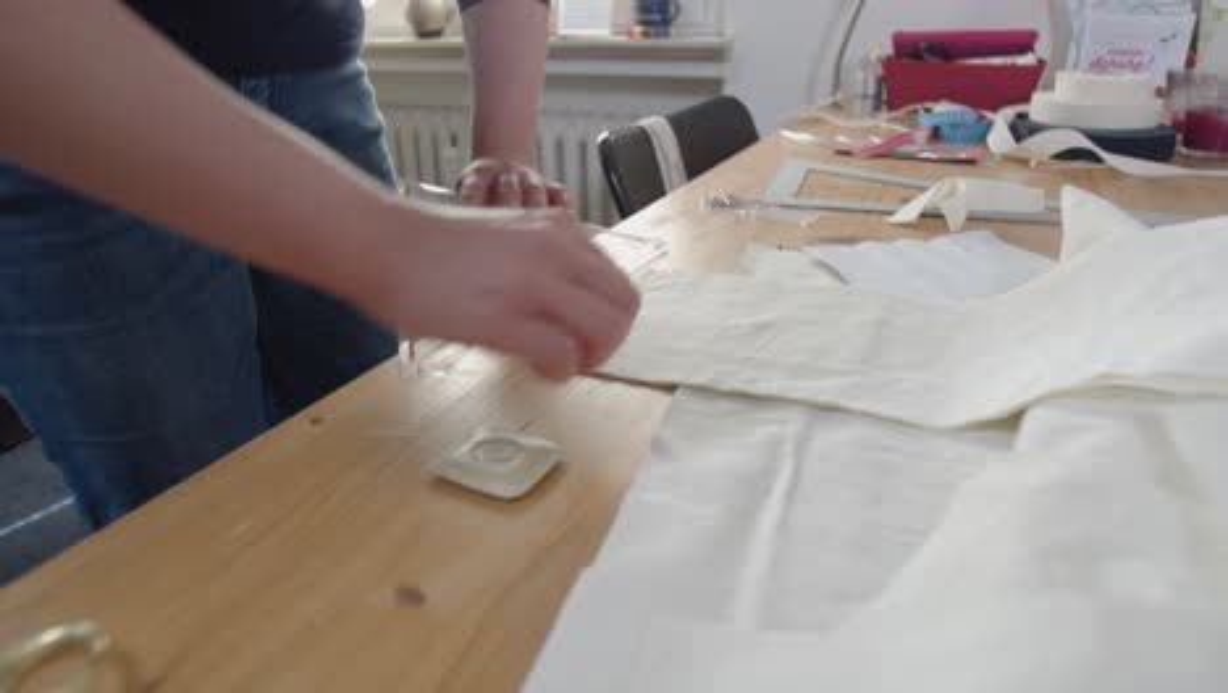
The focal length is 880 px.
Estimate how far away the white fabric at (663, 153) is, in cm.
121.4
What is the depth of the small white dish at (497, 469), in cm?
42.1
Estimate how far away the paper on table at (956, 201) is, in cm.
88.2
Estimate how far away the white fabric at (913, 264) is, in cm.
70.0
